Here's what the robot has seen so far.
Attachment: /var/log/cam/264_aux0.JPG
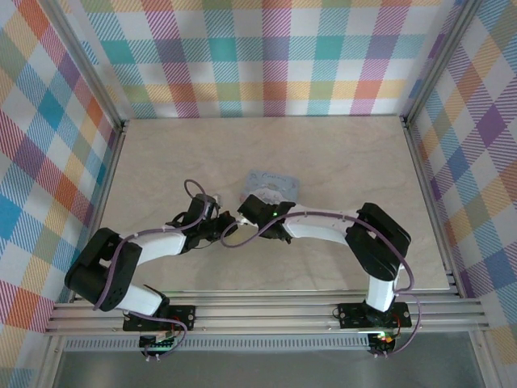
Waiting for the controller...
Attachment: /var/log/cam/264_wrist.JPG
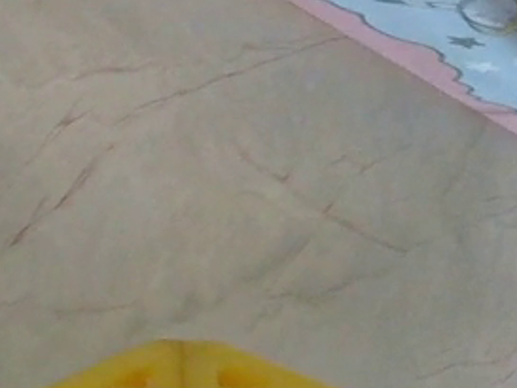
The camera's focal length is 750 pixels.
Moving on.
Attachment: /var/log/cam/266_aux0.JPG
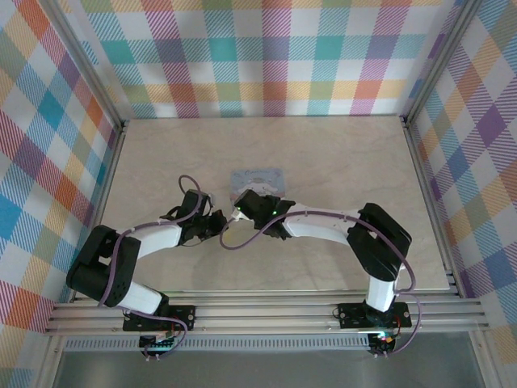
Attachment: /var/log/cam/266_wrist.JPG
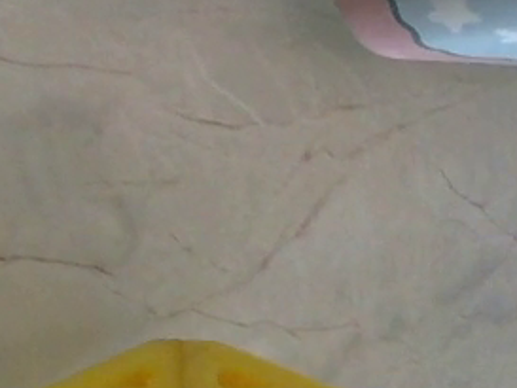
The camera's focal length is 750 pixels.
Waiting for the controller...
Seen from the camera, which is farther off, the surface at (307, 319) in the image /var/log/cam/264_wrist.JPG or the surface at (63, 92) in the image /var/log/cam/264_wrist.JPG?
The surface at (307, 319) in the image /var/log/cam/264_wrist.JPG.
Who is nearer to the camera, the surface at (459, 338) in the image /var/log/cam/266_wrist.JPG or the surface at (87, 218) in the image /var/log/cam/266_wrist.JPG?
The surface at (87, 218) in the image /var/log/cam/266_wrist.JPG.
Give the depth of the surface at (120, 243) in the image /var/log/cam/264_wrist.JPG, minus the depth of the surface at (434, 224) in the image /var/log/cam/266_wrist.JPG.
-27 mm.
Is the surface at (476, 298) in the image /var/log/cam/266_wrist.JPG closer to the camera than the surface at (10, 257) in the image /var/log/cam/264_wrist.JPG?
No.
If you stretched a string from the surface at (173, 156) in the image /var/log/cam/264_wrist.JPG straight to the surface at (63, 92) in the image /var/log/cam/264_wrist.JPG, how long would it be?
About 24 mm.
